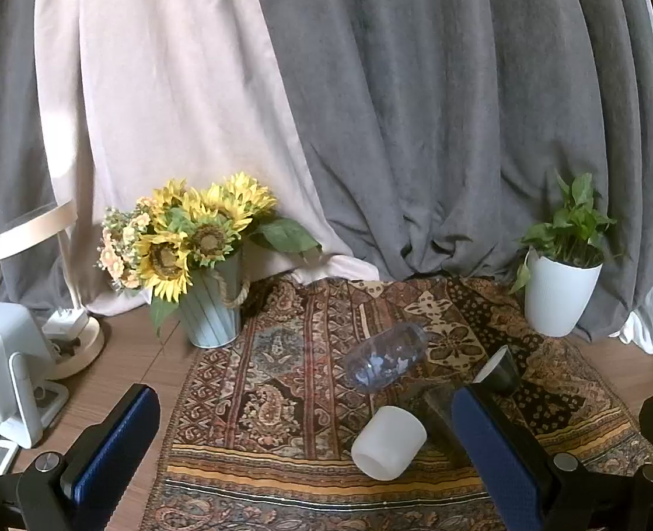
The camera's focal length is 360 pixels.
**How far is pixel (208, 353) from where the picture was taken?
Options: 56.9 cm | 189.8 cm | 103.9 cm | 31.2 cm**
56.9 cm

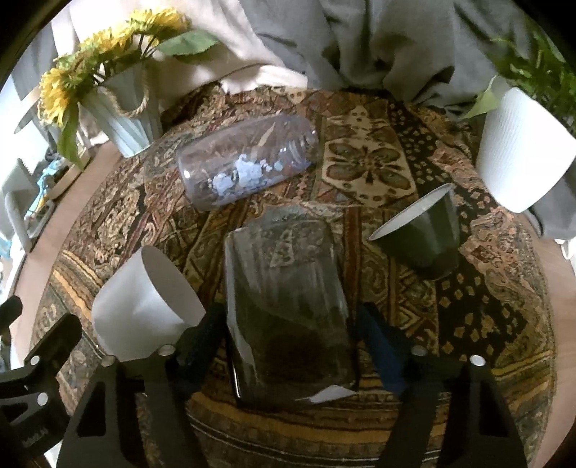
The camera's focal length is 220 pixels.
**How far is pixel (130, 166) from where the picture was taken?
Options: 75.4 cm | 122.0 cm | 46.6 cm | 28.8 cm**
28.8 cm

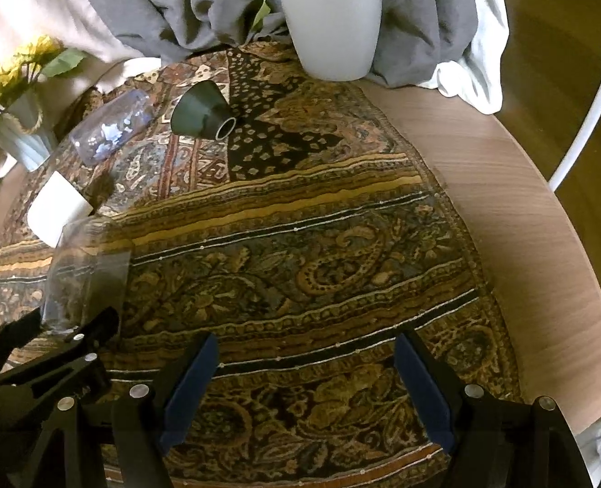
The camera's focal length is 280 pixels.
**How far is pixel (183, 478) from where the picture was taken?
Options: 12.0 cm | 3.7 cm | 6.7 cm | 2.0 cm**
12.0 cm

